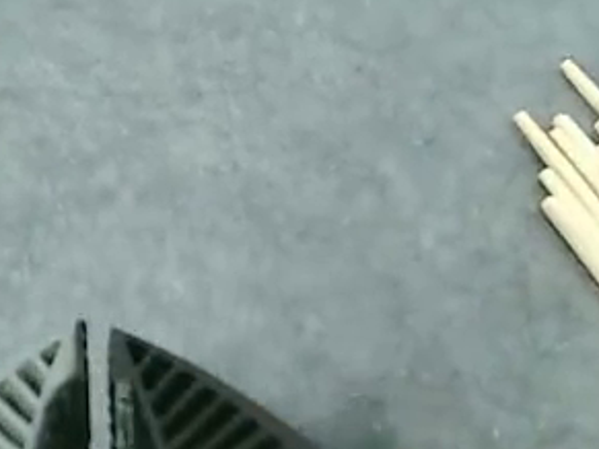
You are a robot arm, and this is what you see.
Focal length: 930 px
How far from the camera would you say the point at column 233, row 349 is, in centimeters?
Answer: roughly 23.1 cm
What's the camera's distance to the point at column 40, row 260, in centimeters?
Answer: roughly 22.8 cm
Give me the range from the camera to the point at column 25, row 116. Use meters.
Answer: roughly 0.248 m
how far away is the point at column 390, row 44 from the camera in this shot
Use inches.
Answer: roughly 11.8 in
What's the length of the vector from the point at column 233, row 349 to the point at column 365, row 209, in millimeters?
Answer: roughly 60 mm
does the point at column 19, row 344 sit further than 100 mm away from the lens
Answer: yes
